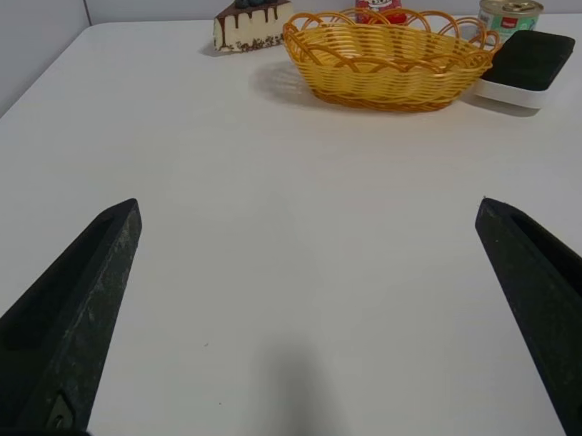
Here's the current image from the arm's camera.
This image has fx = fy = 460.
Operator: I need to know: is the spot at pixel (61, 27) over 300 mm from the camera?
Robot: yes
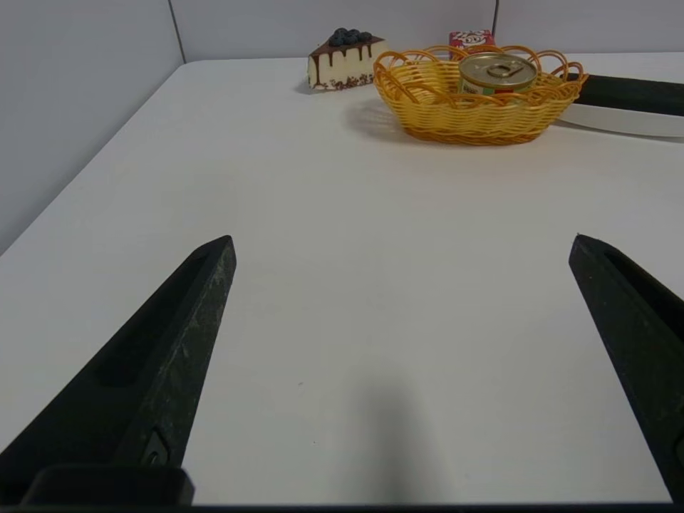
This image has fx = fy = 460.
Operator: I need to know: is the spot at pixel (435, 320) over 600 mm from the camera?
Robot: no
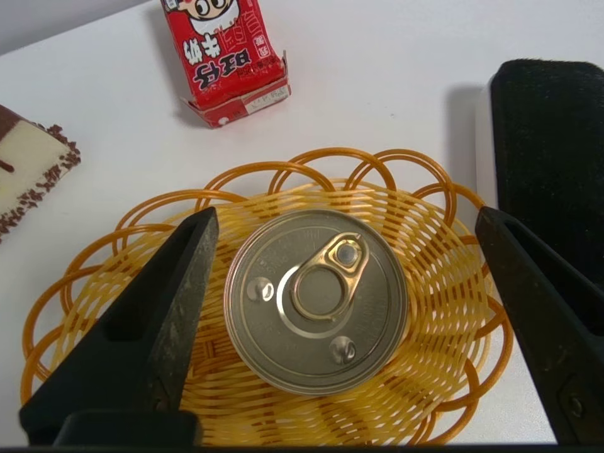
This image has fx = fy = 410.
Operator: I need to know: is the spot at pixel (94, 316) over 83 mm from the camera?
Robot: yes
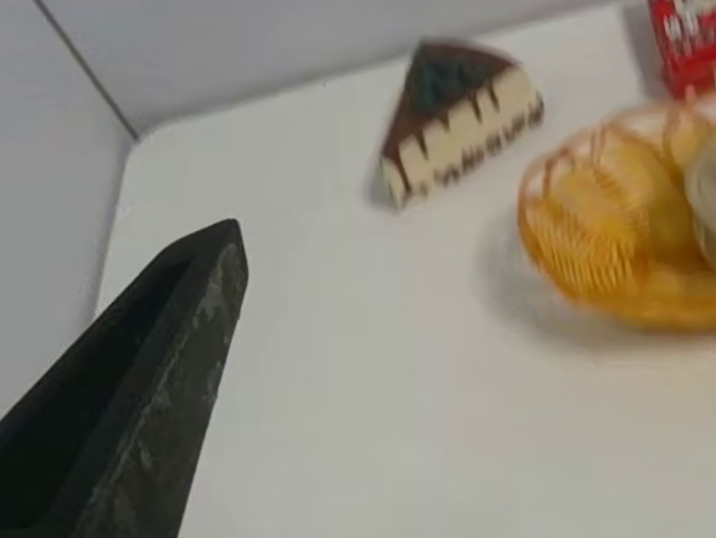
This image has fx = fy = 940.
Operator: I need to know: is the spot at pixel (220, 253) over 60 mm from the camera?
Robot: yes
